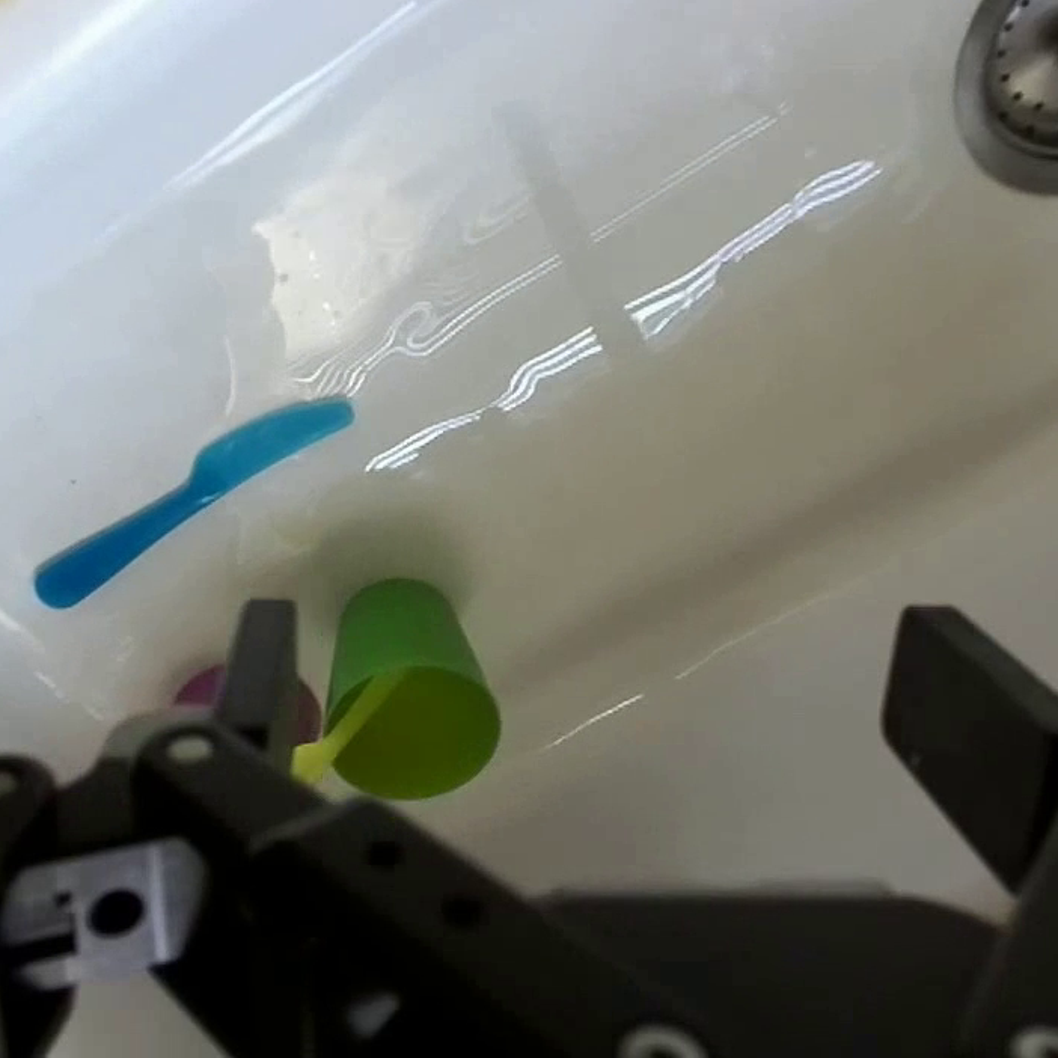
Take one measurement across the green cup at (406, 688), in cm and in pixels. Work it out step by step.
Real size ~ 9.9 cm
Edge pixels: (388, 581), (425, 796)
Size in pixels = sqrt((425 - 388)**2 + (796 - 581)**2) = 218 px
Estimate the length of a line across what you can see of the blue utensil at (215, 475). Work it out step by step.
Real size ~ 16.8 cm
Edge pixels: (36, 594), (333, 398)
Size in pixels = sqrt((333 - 36)**2 + (594 - 398)**2) = 356 px
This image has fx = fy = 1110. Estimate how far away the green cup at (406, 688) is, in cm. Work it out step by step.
Distance = focal length * real size / size in pixels = 1110 * 9.9 / 218 = 50.4 cm
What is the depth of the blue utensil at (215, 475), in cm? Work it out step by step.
Distance = focal length * real size / size in pixels = 1110 * 16.8 / 356 = 52.4 cm
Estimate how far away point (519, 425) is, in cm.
49.4
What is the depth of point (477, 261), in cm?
45.5
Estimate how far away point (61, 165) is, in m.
0.420
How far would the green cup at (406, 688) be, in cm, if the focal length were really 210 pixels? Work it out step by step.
Distance = focal length * real size / size in pixels = 210 * 9.9 / 218 = 9.5 cm
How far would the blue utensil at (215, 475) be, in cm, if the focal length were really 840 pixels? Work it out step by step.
Distance = focal length * real size / size in pixels = 840 * 16.8 / 356 = 39.6 cm
